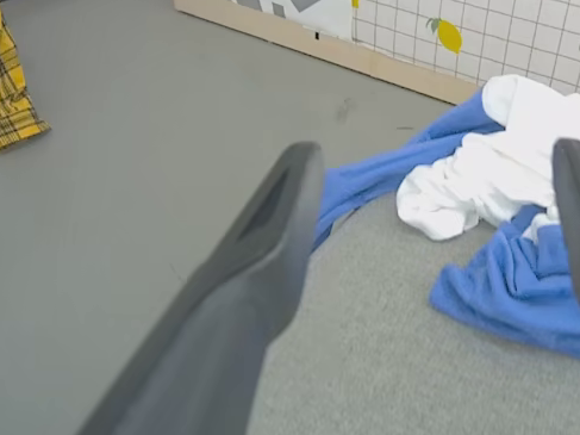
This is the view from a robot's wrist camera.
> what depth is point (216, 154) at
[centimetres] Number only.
111.1
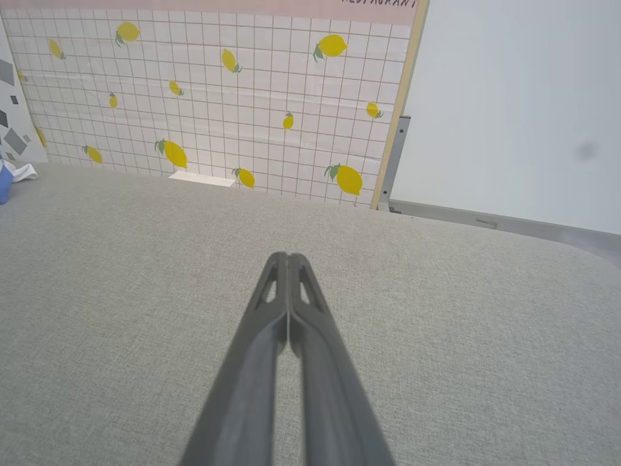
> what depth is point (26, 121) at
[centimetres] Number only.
103.9
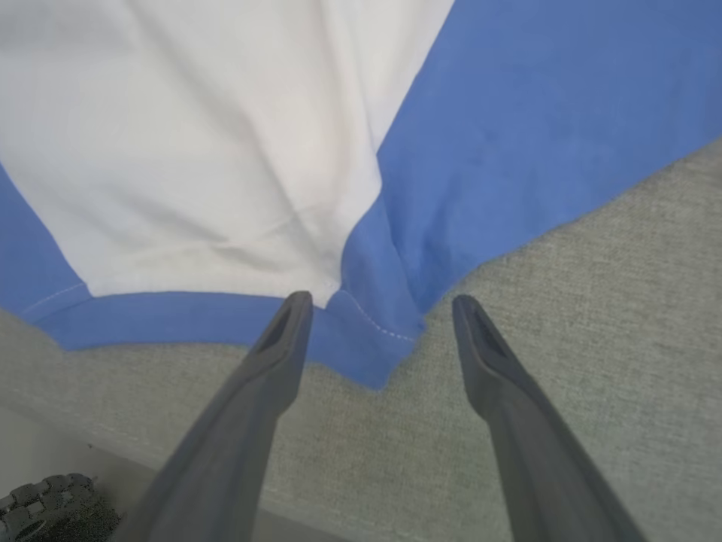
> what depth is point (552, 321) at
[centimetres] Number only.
11.9
